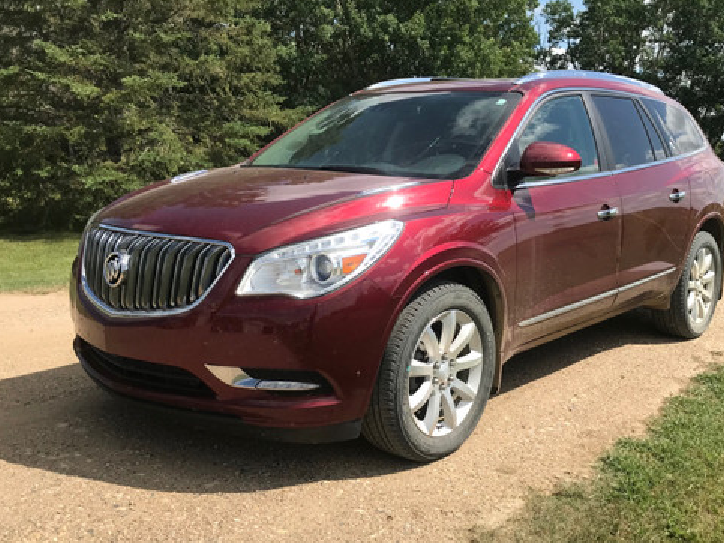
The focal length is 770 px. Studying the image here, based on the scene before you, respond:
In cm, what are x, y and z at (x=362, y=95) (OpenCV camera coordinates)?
(0, -119, 521)

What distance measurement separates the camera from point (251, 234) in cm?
334

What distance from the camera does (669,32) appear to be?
50784mm

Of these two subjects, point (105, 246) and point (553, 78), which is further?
point (553, 78)

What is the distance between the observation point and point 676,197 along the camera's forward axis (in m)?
5.52

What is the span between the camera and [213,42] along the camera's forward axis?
2014cm

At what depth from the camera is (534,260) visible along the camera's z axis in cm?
422

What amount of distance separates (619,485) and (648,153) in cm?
282

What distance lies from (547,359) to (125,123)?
13756mm

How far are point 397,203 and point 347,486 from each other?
4.34 ft

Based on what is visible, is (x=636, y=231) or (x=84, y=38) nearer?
(x=636, y=231)

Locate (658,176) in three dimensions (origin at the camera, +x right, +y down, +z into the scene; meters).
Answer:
(2.11, -0.68, 5.37)

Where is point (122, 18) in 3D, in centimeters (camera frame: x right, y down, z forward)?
(-551, -582, 1814)

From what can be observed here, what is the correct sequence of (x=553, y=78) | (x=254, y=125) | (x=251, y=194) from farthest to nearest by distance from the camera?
(x=254, y=125), (x=553, y=78), (x=251, y=194)

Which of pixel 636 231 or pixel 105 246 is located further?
pixel 636 231

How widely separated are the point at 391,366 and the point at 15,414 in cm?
230

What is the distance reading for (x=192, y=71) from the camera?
62.7 feet

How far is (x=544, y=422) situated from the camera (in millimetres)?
4283

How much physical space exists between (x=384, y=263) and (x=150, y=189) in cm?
161

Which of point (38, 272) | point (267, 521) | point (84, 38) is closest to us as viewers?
point (267, 521)

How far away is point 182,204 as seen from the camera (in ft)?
12.3

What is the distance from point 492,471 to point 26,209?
17.7 m

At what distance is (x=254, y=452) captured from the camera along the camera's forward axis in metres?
3.84
